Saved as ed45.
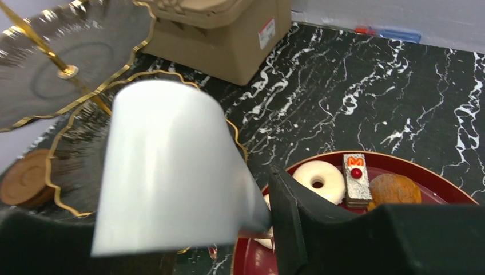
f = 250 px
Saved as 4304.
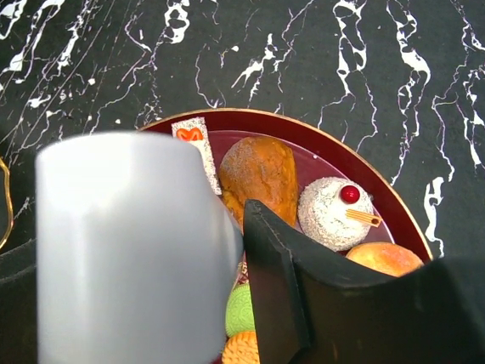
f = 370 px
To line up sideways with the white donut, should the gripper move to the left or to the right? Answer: Right
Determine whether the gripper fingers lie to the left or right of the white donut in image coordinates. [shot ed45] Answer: Left
